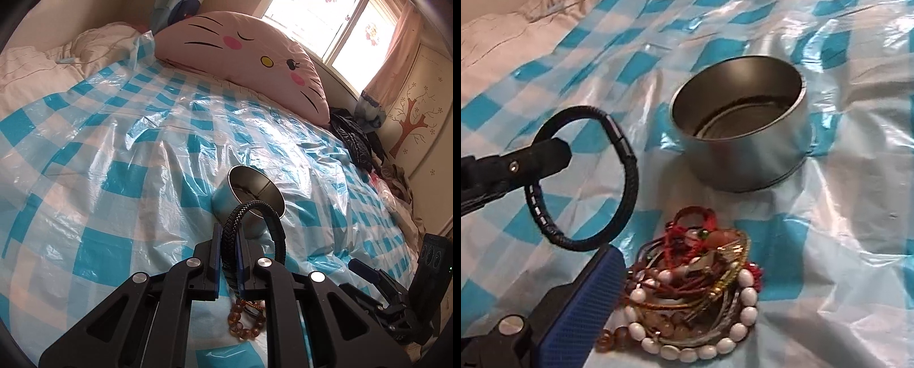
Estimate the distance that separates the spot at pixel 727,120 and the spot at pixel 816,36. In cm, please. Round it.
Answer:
About 12 cm.
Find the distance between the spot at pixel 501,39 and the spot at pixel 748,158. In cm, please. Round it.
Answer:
About 46 cm.
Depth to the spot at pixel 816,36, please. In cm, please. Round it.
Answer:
About 28 cm.
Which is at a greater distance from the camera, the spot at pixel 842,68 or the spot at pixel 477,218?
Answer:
The spot at pixel 477,218.
